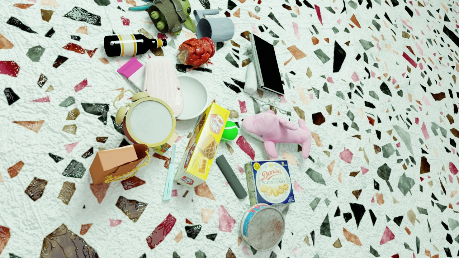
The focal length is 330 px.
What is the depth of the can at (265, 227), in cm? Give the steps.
Edge pixels: (262, 203), (262, 251)
Real size ≈ 14.1 cm
Size in pixels = 251 − 203 = 48 px
Depth = focal length × real size ÷ size in pixels = 330 × 14.1 ÷ 48 = 96.9 cm
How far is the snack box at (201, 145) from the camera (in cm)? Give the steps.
Edge pixels: (216, 104), (187, 186)
Real size ≈ 25.0 cm
Size in pixels = √((216 − 187)² + (186 − 104)²) = 87 px
Depth = focal length × real size ÷ size in pixels = 330 × 25.0 ÷ 87 = 94.8 cm
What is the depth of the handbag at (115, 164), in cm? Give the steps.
Edge pixels: (89, 169), (149, 157)
Real size ≈ 14.6 cm
Size in pixels = √((149 − 89)² + (169 − 157)²) = 61 px
Depth = focal length × real size ÷ size in pixels = 330 × 14.6 ÷ 61 = 79.0 cm
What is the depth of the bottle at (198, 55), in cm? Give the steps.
Edge pixels: (178, 49), (215, 49)
Real size ≈ 12.0 cm
Size in pixels = 215 − 178 = 37 px
Depth = focal length × real size ÷ size in pixels = 330 × 12.0 ÷ 37 = 107.0 cm
